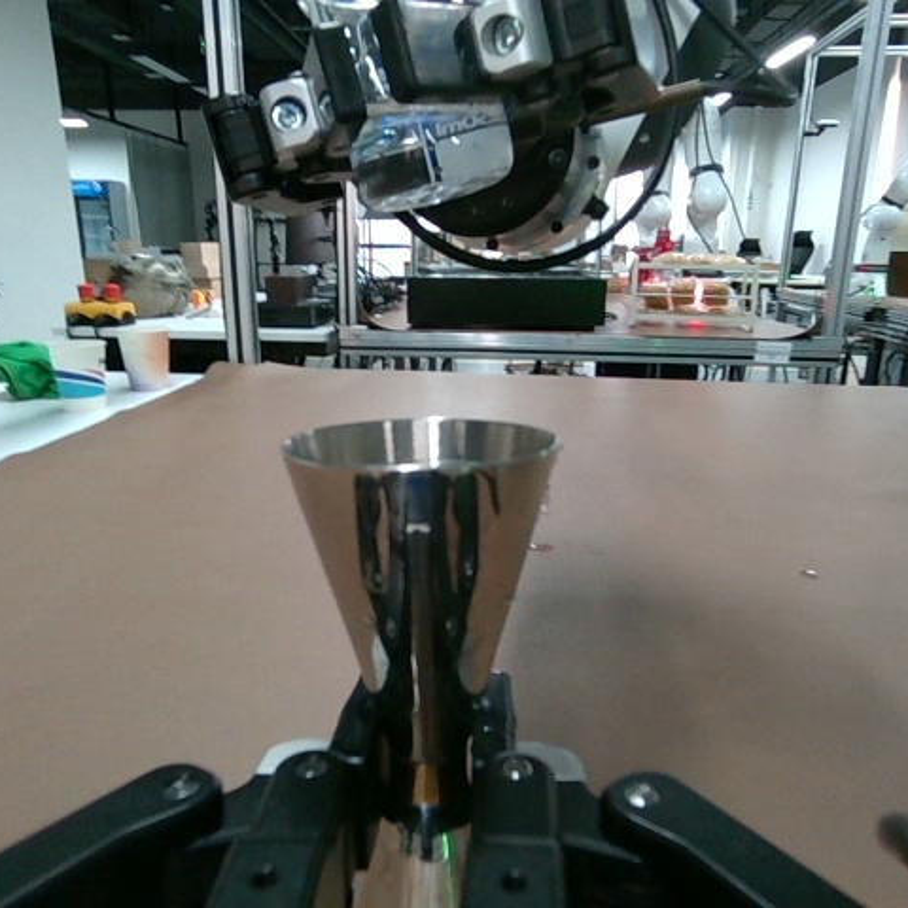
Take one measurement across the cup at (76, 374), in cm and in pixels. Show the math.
Actual size ≈ 5.8 cm
Opposite edges: (55, 374), (104, 374)
Size in the image = 104 - 55 = 49 px
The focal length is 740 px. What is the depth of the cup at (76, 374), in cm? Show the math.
Distance from the camera = focal length · actual size / size in the image = 740 · 5.8 / 49 = 87.6 cm
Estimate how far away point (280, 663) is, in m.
0.361
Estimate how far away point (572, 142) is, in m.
0.251
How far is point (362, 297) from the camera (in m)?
1.803
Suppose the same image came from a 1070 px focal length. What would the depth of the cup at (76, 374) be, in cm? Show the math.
Distance from the camera = focal length · actual size / size in the image = 1070 · 5.8 / 49 = 126.7 cm
